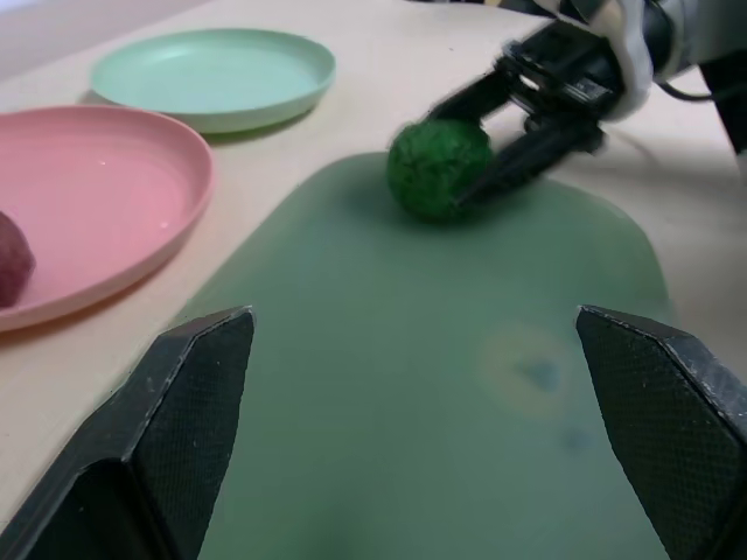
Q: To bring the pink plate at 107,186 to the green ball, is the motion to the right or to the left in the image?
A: Right
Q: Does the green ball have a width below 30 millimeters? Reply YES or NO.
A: NO
